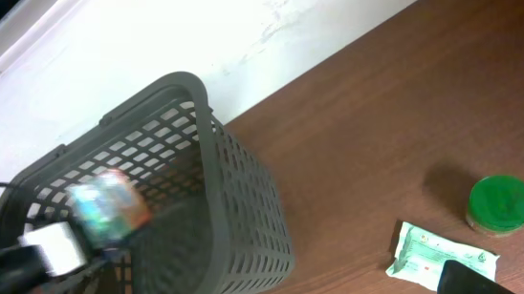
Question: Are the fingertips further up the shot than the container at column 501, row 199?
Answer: no

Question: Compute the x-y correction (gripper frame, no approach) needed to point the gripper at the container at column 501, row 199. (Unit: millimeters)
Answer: right 261, down 120

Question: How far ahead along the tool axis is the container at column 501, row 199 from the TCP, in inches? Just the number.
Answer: 9.7

